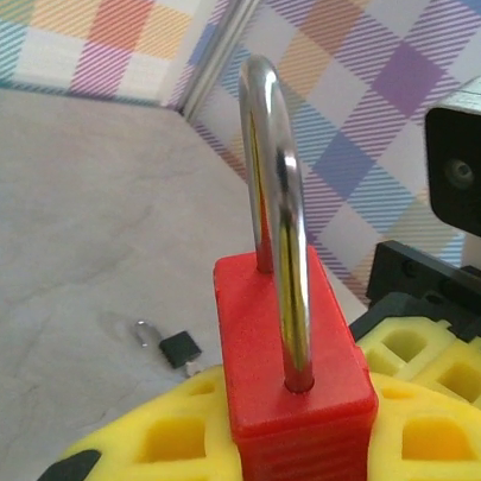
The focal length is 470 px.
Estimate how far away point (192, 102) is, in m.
0.927
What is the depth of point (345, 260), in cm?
82.7
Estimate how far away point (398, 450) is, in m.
0.063
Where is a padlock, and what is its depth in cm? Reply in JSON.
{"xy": [303, 403], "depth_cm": 6.3}
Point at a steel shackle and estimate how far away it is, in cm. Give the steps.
Position in the image: (274, 177)
Edge pixels: (260, 56), (299, 391)
Span in pixels = √((299 − 260)² + (391 − 56)²) = 337 px
True span ≈ 4.5 cm
Depth = focal length × true span ÷ span in pixels = 470 × 4.5 ÷ 337 = 6.3 cm
